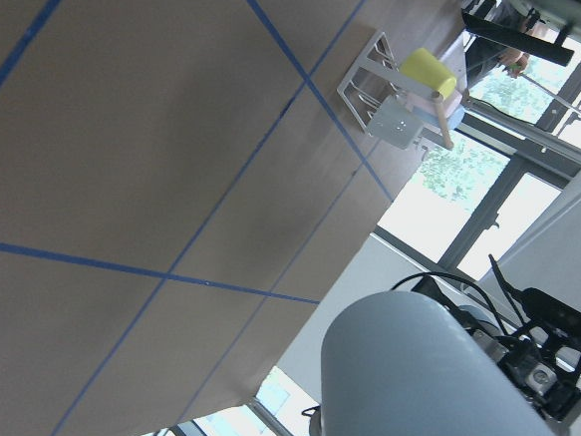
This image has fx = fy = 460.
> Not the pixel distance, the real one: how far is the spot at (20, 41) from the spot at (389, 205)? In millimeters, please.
About 1181 mm.
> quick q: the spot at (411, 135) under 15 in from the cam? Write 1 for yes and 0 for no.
0
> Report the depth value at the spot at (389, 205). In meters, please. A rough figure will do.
About 1.45 m from the camera.
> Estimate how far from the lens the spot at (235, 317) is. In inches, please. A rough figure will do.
Its depth is about 41 in.
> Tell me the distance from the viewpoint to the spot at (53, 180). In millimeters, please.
Estimated at 503 mm.
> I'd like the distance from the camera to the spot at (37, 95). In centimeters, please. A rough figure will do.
44 cm.
